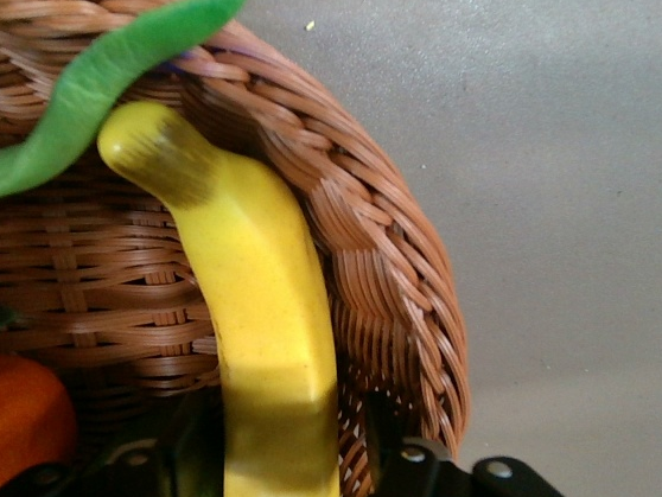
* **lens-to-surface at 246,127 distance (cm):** 10.9
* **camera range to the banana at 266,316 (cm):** 12.8
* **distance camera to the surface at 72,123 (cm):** 8.7
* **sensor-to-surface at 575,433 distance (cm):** 23.8
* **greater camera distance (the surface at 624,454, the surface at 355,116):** surface at 624,454
